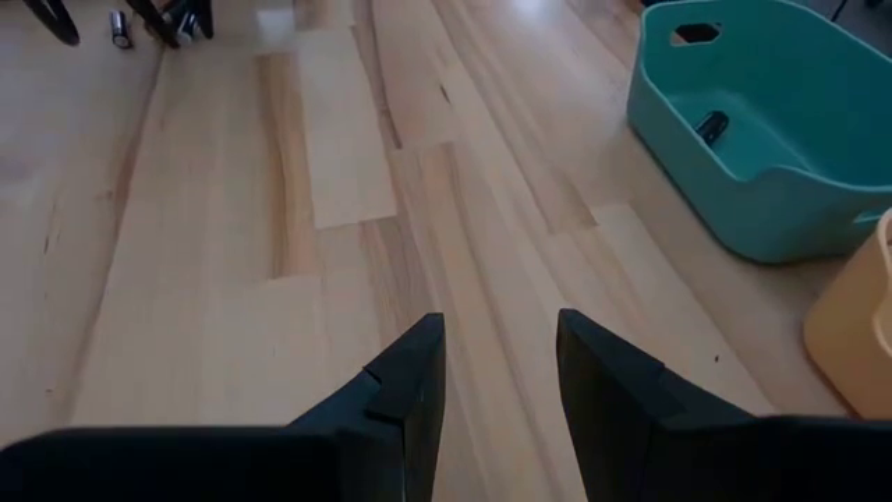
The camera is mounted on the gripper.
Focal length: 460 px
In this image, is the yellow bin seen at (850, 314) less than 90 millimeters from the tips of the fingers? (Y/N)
N
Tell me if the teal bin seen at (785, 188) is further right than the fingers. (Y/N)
Y
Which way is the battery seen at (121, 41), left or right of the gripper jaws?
left
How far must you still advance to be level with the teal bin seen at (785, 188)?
0.077 meters
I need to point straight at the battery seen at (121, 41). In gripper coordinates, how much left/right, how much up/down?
left by 0.248 meters and up by 0.085 meters
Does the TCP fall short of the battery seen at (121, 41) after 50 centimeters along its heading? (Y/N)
N
